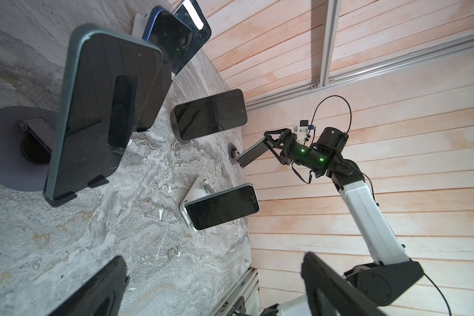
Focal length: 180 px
**How far are the gripper fingertips from the blue phone at pixel (x=166, y=31)?
Options: 11.8 cm | 6.5 cm | 21.4 cm**
21.4 cm

